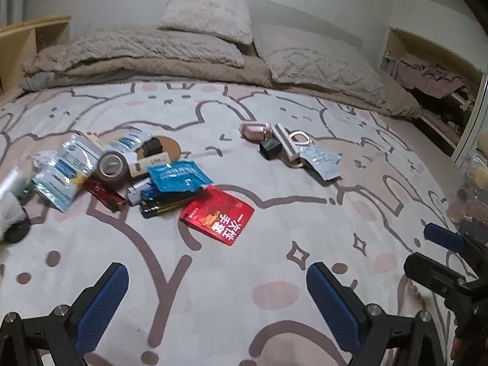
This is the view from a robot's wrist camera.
Is it the blue pouch or the cartoon-print bed sheet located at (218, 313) that's closer to the camera? Answer: the cartoon-print bed sheet
Tell me how far into the scene the tape roll sits, measured from the camera. [metres] Answer: 0.244 metres
Given the light blue sachet and the folded beige blanket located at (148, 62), return the one farther from the camera. Answer: the folded beige blanket
What does the blue pouch measure across in metres? Answer: 0.061 metres
Which of the black cube and the red packet is at the greater distance from the camera? Answer: the black cube
